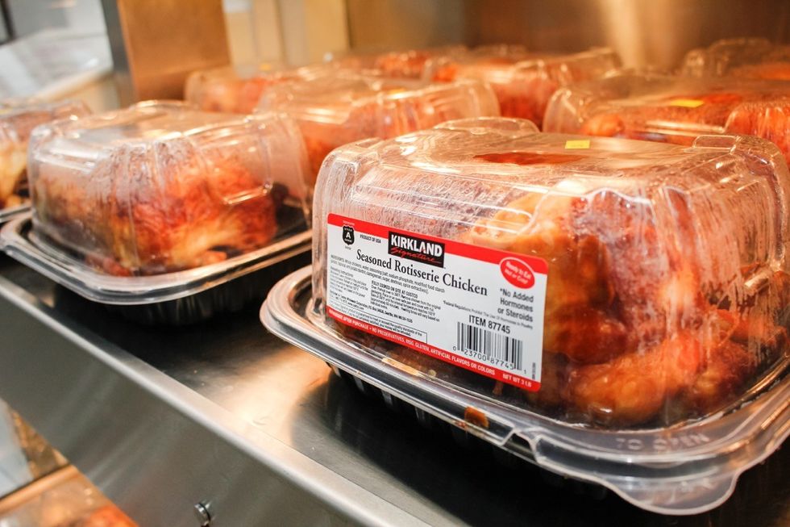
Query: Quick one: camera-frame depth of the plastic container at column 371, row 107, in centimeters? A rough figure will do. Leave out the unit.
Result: 87
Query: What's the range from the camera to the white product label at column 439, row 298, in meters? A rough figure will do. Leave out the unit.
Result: 0.58
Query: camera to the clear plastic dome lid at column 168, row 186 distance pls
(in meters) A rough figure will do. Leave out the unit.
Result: 0.76
